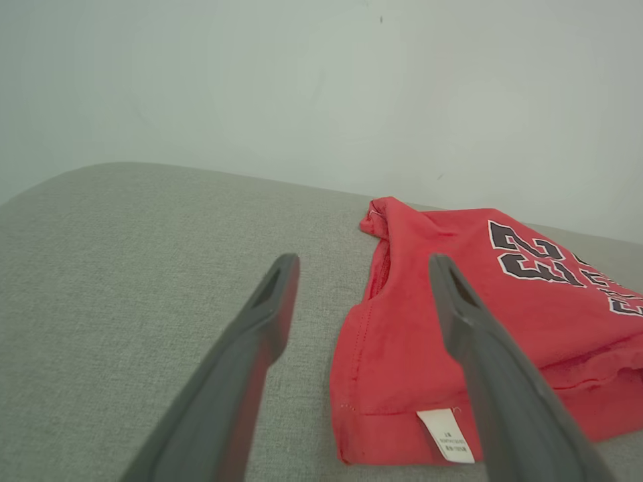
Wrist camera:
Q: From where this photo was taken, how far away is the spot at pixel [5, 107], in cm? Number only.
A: 60.7
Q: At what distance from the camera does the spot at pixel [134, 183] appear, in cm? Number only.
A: 40.4
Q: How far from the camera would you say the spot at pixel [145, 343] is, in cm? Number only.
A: 21.1
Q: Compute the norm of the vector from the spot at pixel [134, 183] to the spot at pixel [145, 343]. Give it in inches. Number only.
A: 10.2
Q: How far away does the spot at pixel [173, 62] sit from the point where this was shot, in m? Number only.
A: 0.568
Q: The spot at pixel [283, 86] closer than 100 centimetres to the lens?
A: yes
